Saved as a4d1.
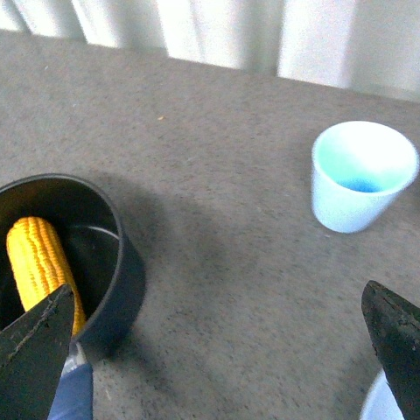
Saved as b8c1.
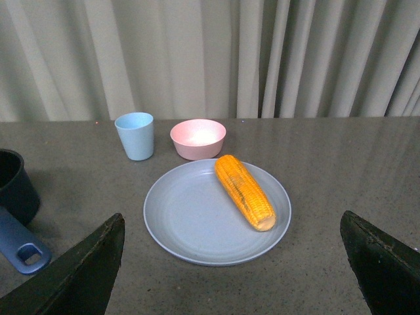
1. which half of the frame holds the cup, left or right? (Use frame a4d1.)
Right
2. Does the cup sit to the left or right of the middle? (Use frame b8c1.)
Left
